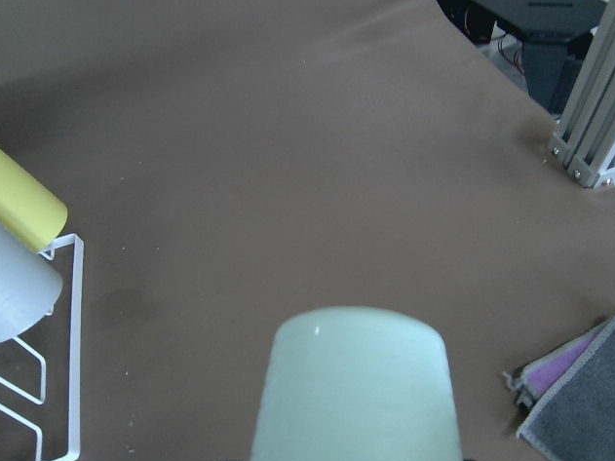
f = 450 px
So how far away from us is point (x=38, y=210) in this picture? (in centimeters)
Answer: 37.3 centimeters.
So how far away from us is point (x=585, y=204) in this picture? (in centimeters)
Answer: 43.2 centimeters.
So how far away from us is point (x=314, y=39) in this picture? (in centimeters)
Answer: 65.2 centimeters.
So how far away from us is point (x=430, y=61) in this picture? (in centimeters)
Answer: 58.6 centimeters.
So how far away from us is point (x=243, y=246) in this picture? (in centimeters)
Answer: 45.9 centimeters.
